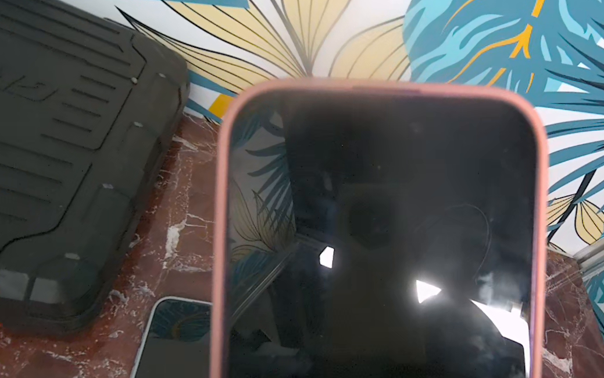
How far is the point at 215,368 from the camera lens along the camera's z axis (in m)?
0.09

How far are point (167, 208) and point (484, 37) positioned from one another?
1.236 ft

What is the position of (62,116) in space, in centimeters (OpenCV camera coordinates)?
(-18.4, -5.1, 35.4)

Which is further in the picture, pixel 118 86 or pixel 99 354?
pixel 118 86

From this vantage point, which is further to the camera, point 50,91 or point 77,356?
point 50,91

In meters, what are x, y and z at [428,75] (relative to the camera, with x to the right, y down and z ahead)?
(0.153, -0.125, 0.457)

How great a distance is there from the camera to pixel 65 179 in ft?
1.06

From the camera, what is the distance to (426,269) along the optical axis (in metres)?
0.08

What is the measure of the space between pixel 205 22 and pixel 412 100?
40.6cm

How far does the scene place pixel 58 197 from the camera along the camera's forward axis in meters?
0.31

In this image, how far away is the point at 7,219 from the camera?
294 mm

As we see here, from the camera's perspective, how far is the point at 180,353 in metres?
0.34

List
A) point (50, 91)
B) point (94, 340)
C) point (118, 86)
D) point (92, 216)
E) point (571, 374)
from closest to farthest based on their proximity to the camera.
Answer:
point (92, 216) < point (94, 340) < point (50, 91) < point (118, 86) < point (571, 374)

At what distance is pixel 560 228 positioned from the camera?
62.1 cm

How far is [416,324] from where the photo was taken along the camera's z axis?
0.265ft

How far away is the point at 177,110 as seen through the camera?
427 millimetres

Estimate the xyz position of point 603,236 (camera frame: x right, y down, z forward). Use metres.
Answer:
(0.548, 0.079, 0.622)

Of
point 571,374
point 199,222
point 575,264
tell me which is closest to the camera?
point 199,222

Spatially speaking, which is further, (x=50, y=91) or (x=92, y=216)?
(x=50, y=91)

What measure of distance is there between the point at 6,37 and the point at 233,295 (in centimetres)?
39.1

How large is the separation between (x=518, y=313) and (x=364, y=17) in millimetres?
394

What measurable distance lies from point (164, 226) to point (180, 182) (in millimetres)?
56

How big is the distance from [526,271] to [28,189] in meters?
0.33
